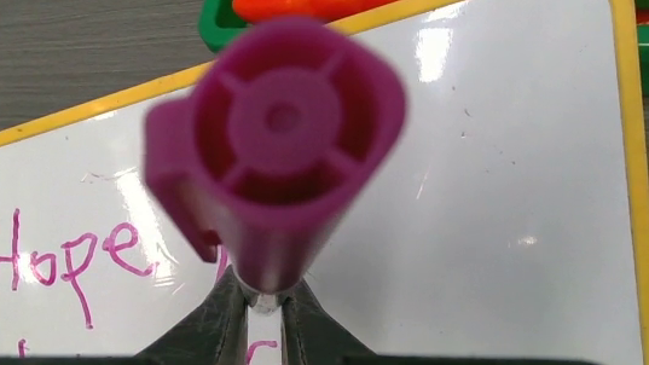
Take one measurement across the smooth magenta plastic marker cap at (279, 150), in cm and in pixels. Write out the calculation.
True size ≈ 2.2 cm
Edges: (193, 90), (352, 201)
Size in the image = √((352 - 193)² + (201 - 90)²) = 194 px
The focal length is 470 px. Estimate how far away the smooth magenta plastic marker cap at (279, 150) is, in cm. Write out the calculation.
Depth = focal length × true size / size in the image = 470 × 2.2 / 194 = 5.3 cm
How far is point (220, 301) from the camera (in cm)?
11.1
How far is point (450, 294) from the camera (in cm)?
17.0
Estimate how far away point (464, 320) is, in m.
0.172
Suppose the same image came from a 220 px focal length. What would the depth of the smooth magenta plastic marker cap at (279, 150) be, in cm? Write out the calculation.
Depth = focal length × true size / size in the image = 220 × 2.2 / 194 = 2.5 cm
